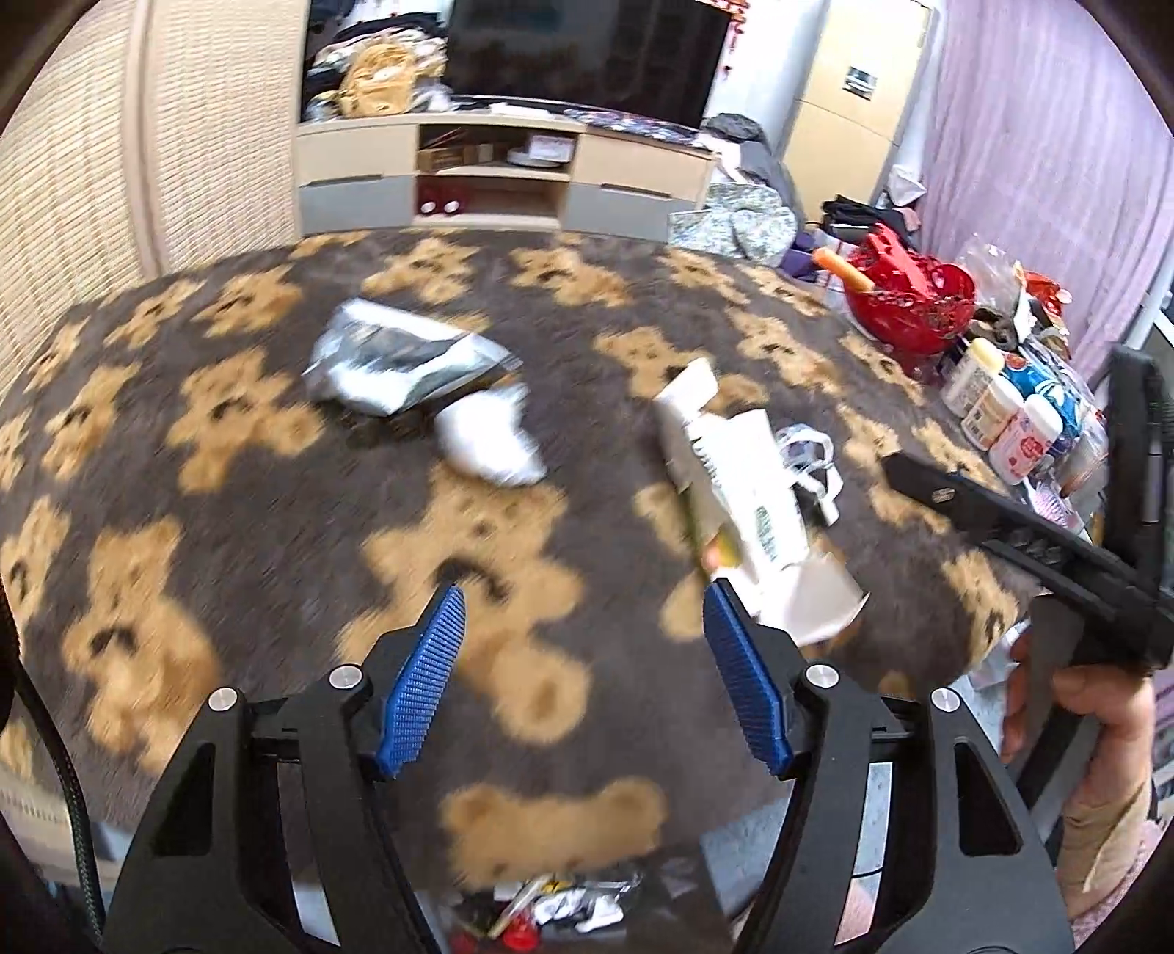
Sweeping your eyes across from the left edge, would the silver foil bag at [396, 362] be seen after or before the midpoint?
before
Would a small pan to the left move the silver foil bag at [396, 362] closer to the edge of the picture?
no
